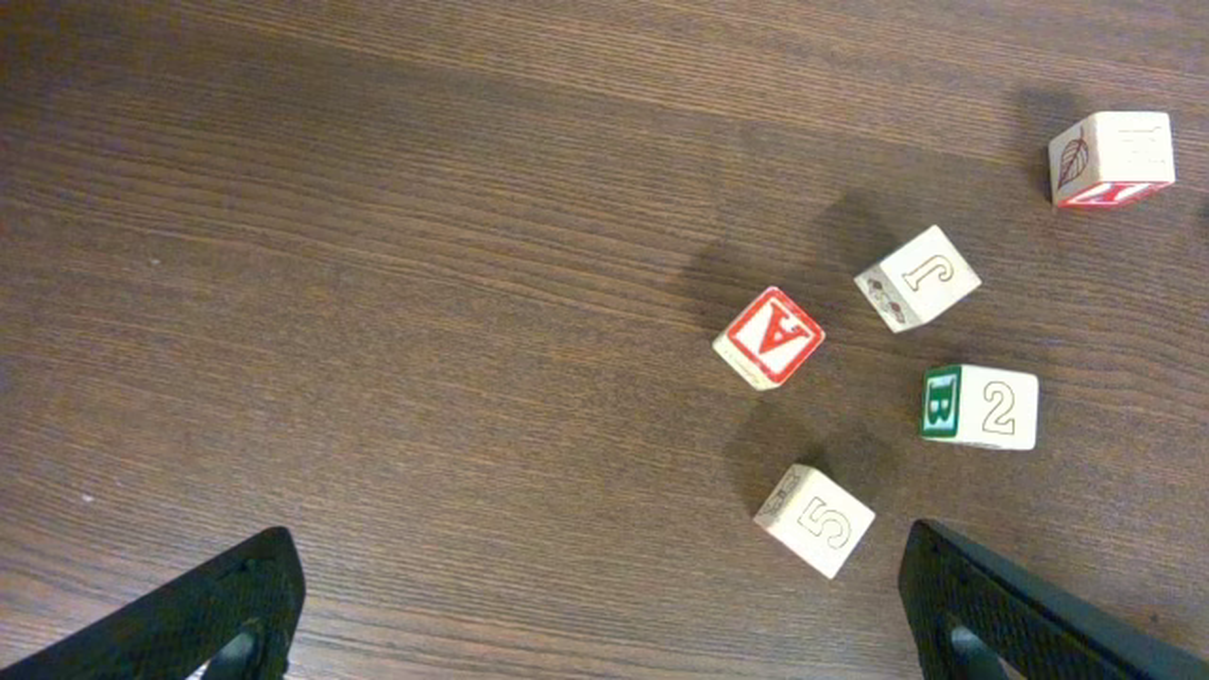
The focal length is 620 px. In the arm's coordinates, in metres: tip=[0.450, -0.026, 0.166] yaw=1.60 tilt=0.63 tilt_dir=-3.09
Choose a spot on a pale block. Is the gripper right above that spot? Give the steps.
Pale block: pixel (769, 339)
Where the gripper would land: (608, 488)
Gap right in the picture ≈ 0.063 m
Gap up in the picture ≈ 0.060 m
Picture right, in the arm's axes = (cos(yaw), sin(yaw)) = (cos(1.60), sin(1.60)) = (-0.029, 1.000)
Picture up, in the arm's axes = (-sin(yaw), cos(yaw)) = (-1.000, -0.029)
Move = gap right * picture right + gap up * picture up = 0.063 * (-0.029, 1.000) + 0.060 * (-1.000, -0.029) = (-0.062, 0.061) m
New position = tip + move = (0.450, -0.026) + (-0.062, 0.061) = (0.388, 0.035) m
Distance to move = sqrt((-0.062)^2 + 0.061^2) = 0.087 m
Lined up (within 0.02 m)? 0.087 >= 0.02, so no
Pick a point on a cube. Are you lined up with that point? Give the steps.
Cube: pixel (1109, 153)
Where the gripper would land: (608, 488)
Gap right in the picture ≈ 0.208 m
Gap up in the picture ≈ 0.141 m
Picture right, in the arm's axes = (cos(yaw), sin(yaw)) = (cos(1.60), sin(1.60)) = (-0.029, 1.000)
Picture up, in the arm's axes = (-sin(yaw), cos(yaw)) = (-1.000, -0.029)
Move = gap right * picture right + gap up * picture up = 0.208 * (-0.029, 1.000) + 0.141 * (-1.000, -0.029) = (-0.147, 0.204) m
New position = tip + move = (0.450, -0.026) + (-0.147, 0.204) = (0.303, 0.178) m
Distance to move = sqrt((-0.147)^2 + 0.204^2) = 0.251 m
Lined up (within 0.02 m)? 0.251 >= 0.02, so no
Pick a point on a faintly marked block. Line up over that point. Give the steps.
Faintly marked block: pixel (920, 280)
Where the gripper would land: (608, 488)
Gap right in the picture ≈ 0.125 m
Gap up in the picture ≈ 0.085 m
Picture right, in the arm's axes = (cos(yaw), sin(yaw)) = (cos(1.60), sin(1.60)) = (-0.029, 1.000)
Picture up, in the arm's axes = (-sin(yaw), cos(yaw)) = (-1.000, -0.029)
Move = gap right * picture right + gap up * picture up = 0.125 * (-0.029, 1.000) + 0.085 * (-1.000, -0.029) = (-0.089, 0.123) m
New position = tip + move = (0.450, -0.026) + (-0.089, 0.123) = (0.361, 0.097) m
Distance to move = sqrt((-0.089)^2 + 0.123^2) = 0.152 m
Lined up before moving (within 0.02 m)? 0.152 >= 0.02, so no
